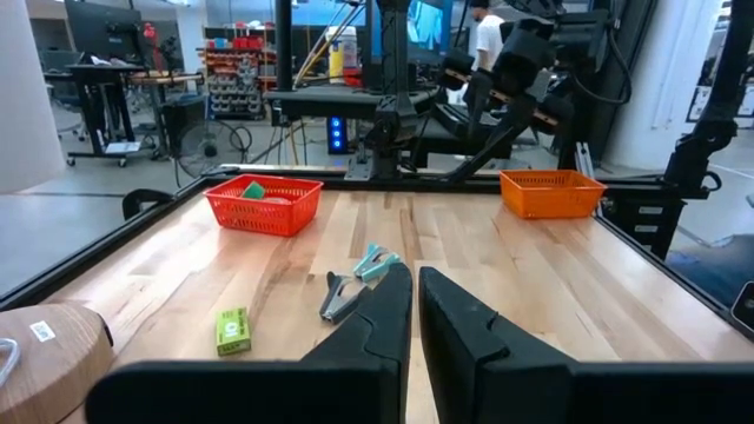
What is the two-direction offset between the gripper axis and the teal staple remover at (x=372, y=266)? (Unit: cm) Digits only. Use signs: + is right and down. (-2.1, 16.4)
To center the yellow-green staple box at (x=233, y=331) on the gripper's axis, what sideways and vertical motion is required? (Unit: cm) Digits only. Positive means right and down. (-14.2, 15.9)
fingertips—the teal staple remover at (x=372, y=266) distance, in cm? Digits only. 36.2
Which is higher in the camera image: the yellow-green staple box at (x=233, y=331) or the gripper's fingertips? the gripper's fingertips
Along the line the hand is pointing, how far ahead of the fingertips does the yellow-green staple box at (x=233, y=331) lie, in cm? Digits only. 18.8
